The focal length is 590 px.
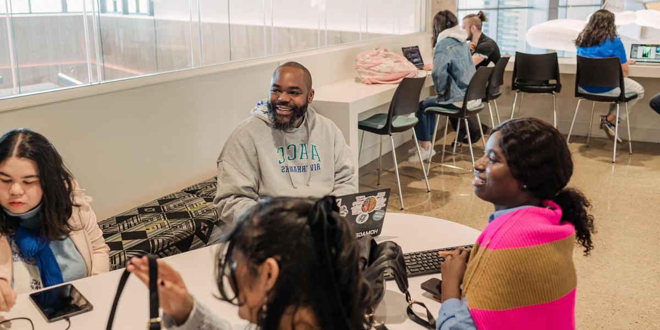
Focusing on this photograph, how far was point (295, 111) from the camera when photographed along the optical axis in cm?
225

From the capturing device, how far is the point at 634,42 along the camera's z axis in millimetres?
5992

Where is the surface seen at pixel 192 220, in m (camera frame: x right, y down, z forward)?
(-0.67, 0.27, 2.86)

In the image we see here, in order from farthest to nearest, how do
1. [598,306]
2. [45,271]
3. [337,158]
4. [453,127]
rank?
[453,127] > [598,306] > [337,158] > [45,271]

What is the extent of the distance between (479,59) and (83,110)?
4.09 m

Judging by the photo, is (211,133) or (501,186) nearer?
(501,186)

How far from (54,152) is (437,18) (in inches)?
154

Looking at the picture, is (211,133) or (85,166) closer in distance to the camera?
(85,166)

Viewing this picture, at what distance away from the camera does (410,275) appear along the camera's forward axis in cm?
164

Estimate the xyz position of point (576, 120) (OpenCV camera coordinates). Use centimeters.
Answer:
(266, -48, 638)

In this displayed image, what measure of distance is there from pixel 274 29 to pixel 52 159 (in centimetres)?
276

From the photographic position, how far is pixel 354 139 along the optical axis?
13.6 ft

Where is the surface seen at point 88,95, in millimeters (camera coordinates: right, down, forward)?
(-1165, -336, 2855)

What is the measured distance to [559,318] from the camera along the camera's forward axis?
1316 mm

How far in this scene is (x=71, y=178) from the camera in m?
1.91

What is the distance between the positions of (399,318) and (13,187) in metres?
1.12

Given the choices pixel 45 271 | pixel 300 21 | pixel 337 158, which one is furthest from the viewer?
pixel 300 21

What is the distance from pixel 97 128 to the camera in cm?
291

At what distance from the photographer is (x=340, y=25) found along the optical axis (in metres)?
5.11

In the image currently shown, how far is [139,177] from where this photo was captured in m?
3.20

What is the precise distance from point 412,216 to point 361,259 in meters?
0.69

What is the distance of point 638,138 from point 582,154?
3.08ft

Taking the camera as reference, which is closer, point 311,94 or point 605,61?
point 311,94
